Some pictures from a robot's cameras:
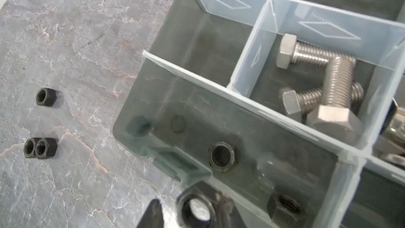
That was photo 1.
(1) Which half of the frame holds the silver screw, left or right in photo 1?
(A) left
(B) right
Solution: (B) right
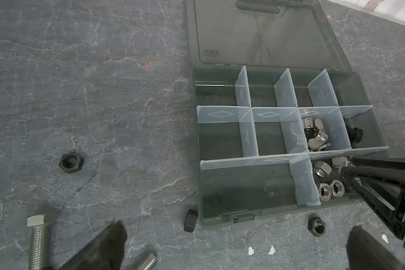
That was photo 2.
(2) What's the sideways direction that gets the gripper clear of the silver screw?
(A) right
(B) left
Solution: (A) right
